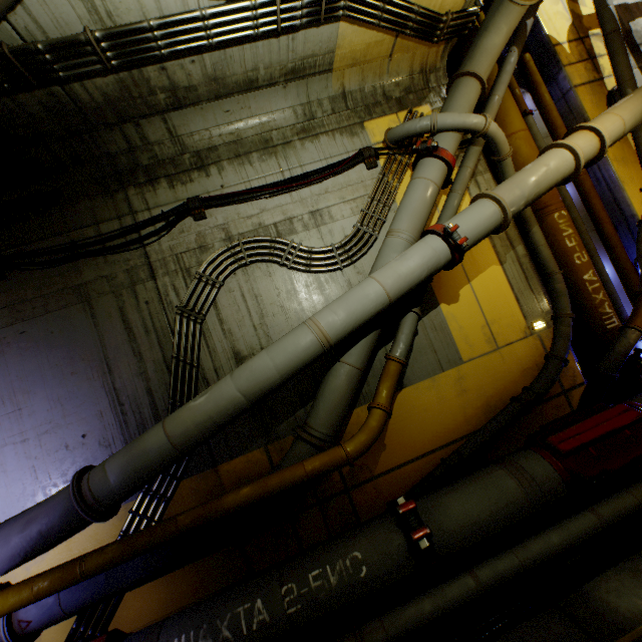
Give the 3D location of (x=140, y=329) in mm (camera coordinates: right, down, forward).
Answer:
(-2691, 127, 4797)

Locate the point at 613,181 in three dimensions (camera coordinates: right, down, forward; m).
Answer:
(5.57, -2.67, 6.11)

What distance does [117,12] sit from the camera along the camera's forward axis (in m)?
3.49

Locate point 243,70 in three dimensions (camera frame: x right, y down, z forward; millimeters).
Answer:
(-1131, -3640, 4668)

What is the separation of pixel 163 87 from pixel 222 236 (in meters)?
2.10

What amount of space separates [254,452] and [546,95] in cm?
835

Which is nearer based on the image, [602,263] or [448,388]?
[448,388]

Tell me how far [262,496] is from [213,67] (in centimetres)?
563

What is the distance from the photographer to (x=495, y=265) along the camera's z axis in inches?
218

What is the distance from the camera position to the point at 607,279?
575cm

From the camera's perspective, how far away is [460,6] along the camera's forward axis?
4.96 meters

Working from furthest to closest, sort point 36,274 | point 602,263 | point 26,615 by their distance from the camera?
1. point 602,263
2. point 36,274
3. point 26,615

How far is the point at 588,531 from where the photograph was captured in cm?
335

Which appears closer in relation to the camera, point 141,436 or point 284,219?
point 141,436

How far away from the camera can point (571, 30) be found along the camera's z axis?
6410 millimetres

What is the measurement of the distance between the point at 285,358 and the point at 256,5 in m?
4.19

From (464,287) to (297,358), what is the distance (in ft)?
10.9

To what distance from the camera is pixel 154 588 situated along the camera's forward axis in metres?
4.35

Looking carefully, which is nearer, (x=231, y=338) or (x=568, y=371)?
(x=231, y=338)

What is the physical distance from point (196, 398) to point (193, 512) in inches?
49.0

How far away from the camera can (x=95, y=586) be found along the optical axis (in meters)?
3.65

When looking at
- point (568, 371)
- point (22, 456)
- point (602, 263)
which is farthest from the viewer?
point (602, 263)

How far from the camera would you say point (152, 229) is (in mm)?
5023
